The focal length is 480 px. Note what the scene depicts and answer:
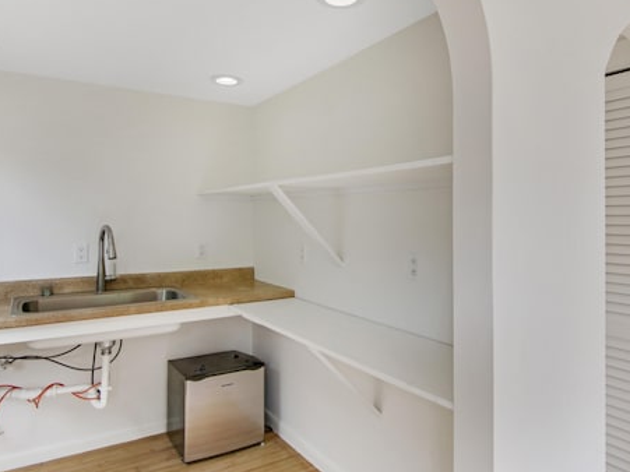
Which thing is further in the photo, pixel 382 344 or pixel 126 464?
pixel 126 464

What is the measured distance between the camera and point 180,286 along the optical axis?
121 inches

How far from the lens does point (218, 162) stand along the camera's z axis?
10.6ft

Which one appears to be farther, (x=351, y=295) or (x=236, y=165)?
(x=236, y=165)

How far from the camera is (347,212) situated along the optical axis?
235 cm

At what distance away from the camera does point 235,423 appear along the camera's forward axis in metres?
2.77

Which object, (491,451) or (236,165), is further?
(236,165)

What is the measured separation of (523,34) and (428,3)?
0.70 meters

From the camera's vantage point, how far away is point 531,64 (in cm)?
111

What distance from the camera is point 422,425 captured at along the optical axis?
73.2 inches

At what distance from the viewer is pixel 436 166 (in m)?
1.31

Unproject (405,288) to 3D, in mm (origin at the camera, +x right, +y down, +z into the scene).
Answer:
(376, 214, 1962)

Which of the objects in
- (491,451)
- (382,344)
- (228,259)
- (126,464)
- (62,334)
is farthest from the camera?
(228,259)

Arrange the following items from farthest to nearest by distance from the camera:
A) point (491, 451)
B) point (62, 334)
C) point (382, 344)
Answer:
point (62, 334)
point (382, 344)
point (491, 451)

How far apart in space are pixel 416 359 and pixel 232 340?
187 cm

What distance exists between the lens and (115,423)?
115 inches

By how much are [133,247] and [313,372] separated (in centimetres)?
133

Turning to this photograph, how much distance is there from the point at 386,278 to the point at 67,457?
2.06m

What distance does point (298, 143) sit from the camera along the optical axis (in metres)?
2.74

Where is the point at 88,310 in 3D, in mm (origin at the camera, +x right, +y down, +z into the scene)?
(-1029, 338, 2305)

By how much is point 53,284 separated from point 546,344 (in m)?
2.57

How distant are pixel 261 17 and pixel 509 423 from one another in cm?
164

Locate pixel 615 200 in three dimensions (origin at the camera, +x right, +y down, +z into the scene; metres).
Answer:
(1.22, -0.14, 1.86)
